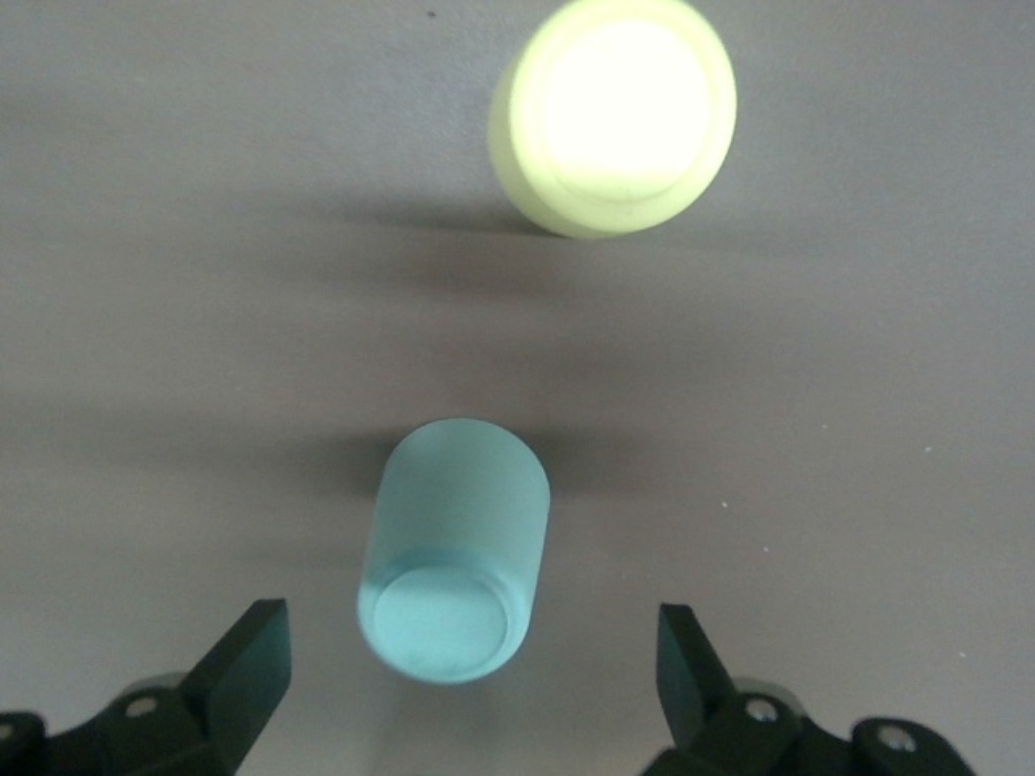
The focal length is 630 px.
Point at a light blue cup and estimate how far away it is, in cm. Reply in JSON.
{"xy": [455, 550], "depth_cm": 19.5}
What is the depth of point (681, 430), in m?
0.271
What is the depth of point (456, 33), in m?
0.220
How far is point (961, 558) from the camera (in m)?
0.291
